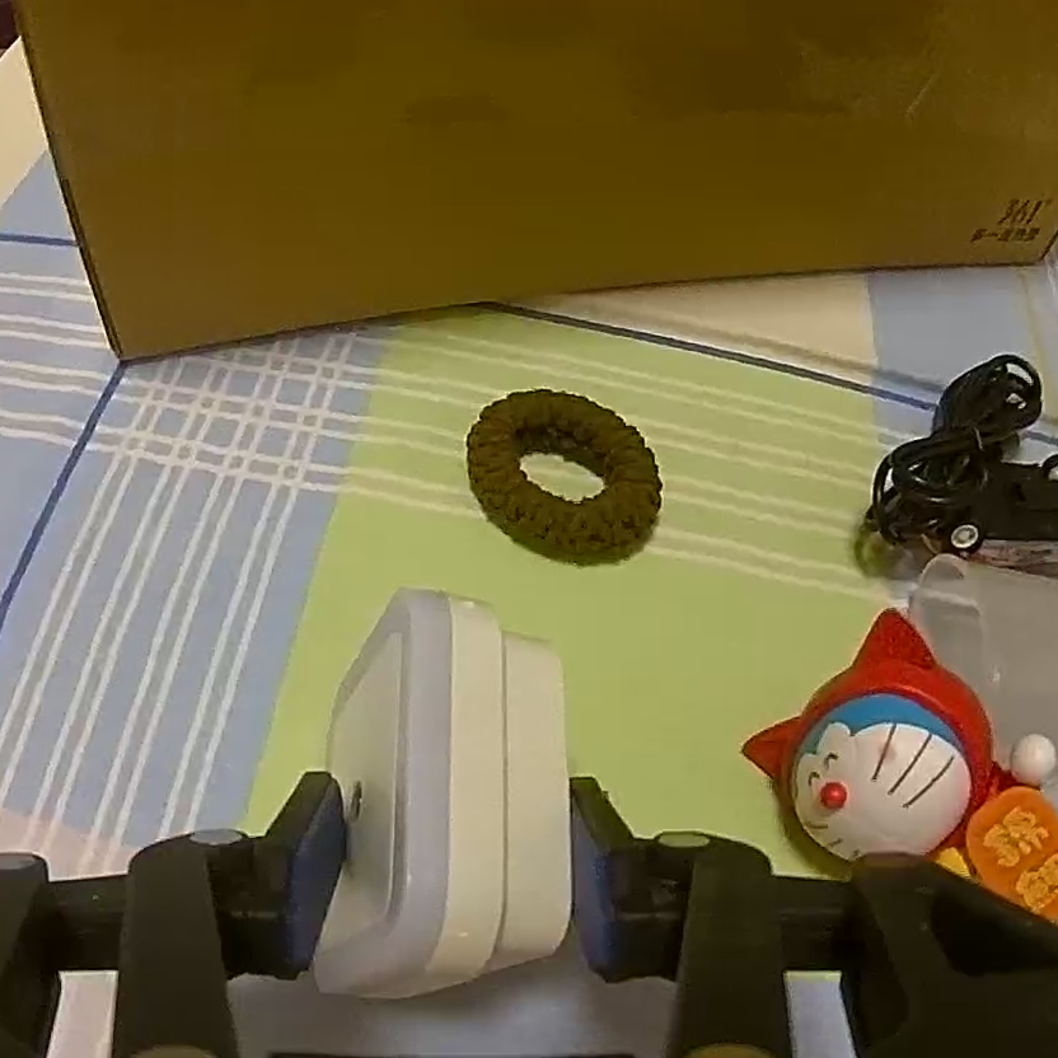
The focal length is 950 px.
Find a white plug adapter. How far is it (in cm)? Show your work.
Location: (439, 778)
Edges: (436, 992), (466, 600)
Apparent span = sqrt((466 - 436)^2 + (992 - 600)^2) = 393 px
True span: about 5.8 cm
Depth = focal length * true span / apparent span = 950 * 5.8 / 393 = 14.0 cm
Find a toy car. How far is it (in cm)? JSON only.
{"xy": [986, 496], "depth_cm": 22.8}
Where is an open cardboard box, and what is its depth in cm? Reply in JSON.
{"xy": [584, 102], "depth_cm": 20.6}
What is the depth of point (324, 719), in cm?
20.6
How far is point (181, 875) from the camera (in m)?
0.093
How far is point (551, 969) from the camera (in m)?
0.183
